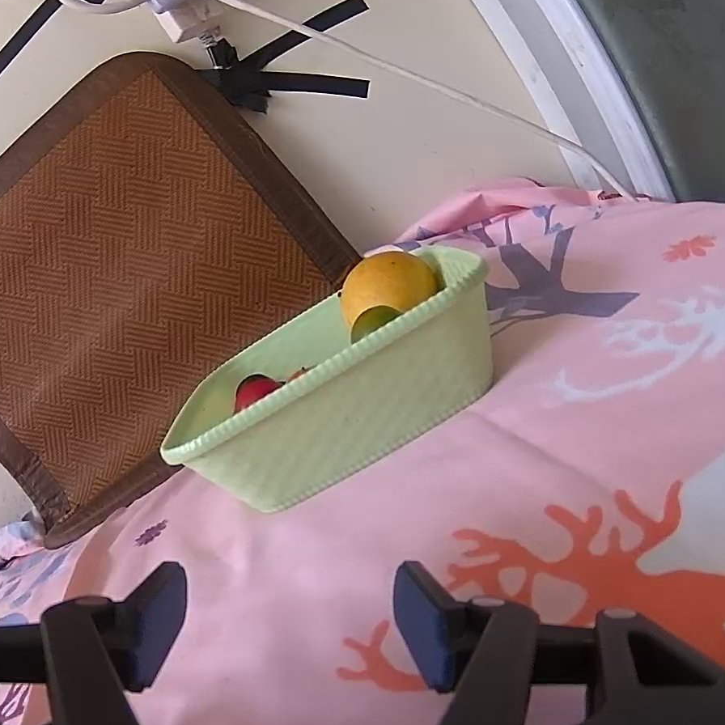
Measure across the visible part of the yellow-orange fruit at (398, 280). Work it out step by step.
True size: about 5.8 cm
Endpoints: (339, 297), (434, 271)
Size in the image = sqrt((434 - 339)^2 + (297 - 271)^2) = 98 px
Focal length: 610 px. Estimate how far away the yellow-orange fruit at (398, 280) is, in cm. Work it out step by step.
Distance from the camera = focal length * true size / size in the image = 610 * 5.8 / 98 = 36.1 cm
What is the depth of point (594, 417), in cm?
19.6
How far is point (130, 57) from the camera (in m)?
0.46
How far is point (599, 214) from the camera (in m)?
0.39
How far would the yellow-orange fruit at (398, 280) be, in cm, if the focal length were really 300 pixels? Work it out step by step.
Distance from the camera = focal length * true size / size in the image = 300 * 5.8 / 98 = 17.8 cm
